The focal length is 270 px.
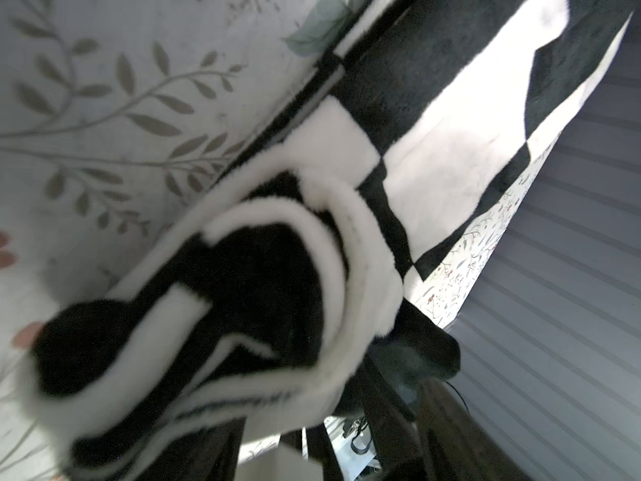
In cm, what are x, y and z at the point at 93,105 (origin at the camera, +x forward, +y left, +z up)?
(6.8, 5.6, 3.1)

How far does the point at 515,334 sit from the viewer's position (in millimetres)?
570

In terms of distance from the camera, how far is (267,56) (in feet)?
0.292

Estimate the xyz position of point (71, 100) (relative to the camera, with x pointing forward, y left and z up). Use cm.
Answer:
(6.5, 5.9, 3.1)

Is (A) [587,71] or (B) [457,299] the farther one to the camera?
(B) [457,299]

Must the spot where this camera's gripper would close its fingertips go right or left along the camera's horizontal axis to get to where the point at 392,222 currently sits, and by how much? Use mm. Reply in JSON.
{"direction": "right", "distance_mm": 45}

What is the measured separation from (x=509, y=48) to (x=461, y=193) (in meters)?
0.096

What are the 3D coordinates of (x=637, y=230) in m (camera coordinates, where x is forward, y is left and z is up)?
(0.431, -0.524, 0.015)

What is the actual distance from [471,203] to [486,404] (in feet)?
2.017

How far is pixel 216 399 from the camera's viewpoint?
0.253 feet

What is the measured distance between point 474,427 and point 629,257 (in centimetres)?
60.7

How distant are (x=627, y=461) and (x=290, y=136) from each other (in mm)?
781

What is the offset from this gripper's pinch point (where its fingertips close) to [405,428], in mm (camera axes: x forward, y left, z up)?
(28, -37, -31)

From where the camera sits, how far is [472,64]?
0.388ft

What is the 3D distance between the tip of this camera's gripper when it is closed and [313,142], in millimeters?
84

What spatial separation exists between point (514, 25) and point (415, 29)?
0.070 metres

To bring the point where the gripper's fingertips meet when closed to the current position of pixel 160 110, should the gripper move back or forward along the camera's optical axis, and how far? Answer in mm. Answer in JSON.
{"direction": "back", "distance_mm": 18}

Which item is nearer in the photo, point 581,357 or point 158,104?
point 158,104

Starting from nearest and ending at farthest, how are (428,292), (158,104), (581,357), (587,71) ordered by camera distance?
(158,104) < (587,71) < (428,292) < (581,357)

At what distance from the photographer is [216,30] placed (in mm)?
77

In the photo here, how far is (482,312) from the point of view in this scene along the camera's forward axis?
61.3cm

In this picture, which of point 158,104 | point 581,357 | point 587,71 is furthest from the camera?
point 581,357

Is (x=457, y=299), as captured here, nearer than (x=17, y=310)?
No

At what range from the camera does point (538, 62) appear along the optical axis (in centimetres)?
19.0

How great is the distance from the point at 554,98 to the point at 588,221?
14.95 inches

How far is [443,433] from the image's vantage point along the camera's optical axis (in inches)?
2.92

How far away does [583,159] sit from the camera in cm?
46.7
